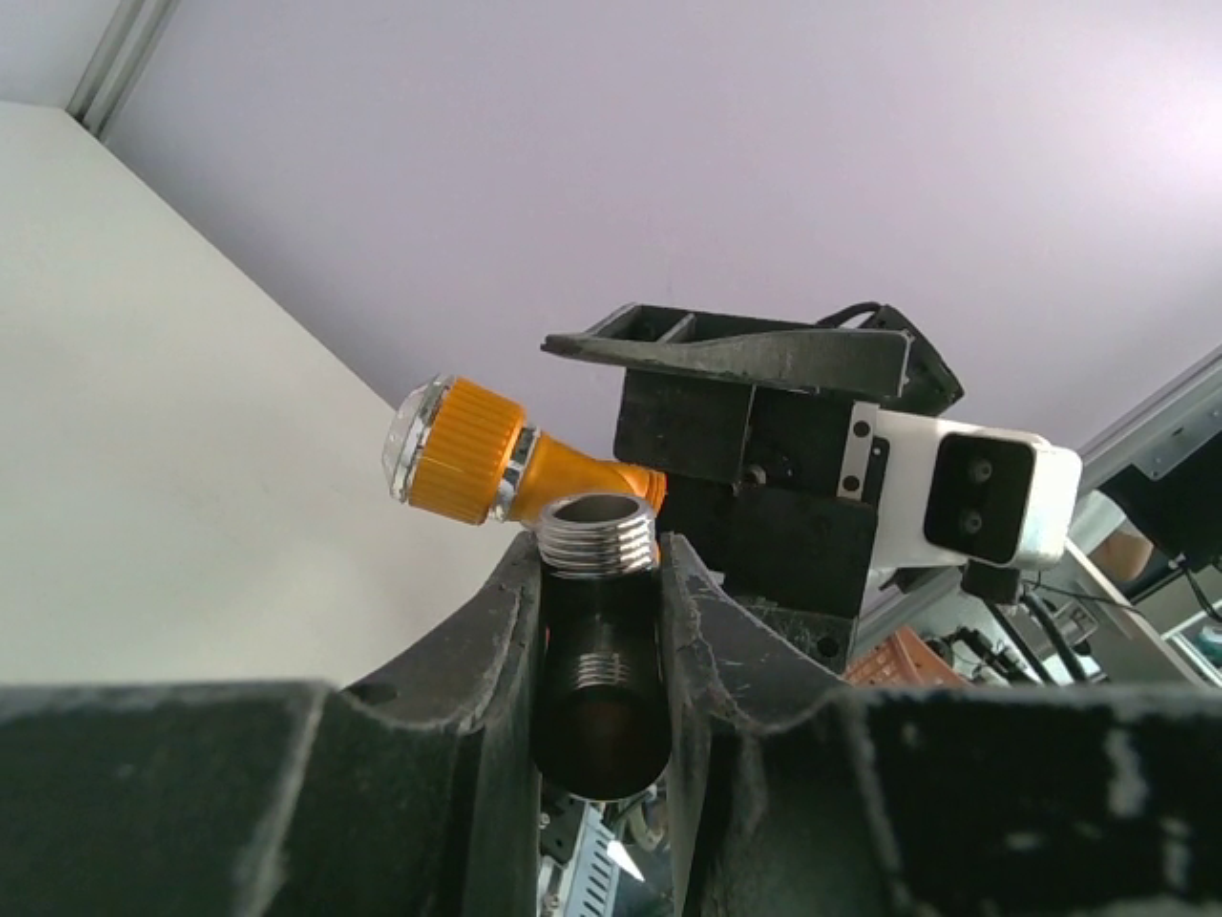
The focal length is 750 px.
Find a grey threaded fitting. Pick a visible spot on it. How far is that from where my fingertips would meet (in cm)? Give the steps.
Where the fingertips would meet: at (605, 553), depth ≈ 14.9 cm
Grey threaded fitting: at (596, 535), depth ≈ 12.4 cm
Forward = object depth − fingertip depth = 12.4 − 14.9 = -2.5 cm
Right of the fingertips ≈ -0.1 cm
Down from the fingertips ≈ -0.6 cm
Straight-line distance = √(forward² + right² + down²) = √((-2.5)² + (-0.1)² + (-0.6)²) = 2.6 cm
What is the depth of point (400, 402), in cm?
87.6
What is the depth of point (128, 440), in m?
0.527
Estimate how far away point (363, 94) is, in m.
0.770
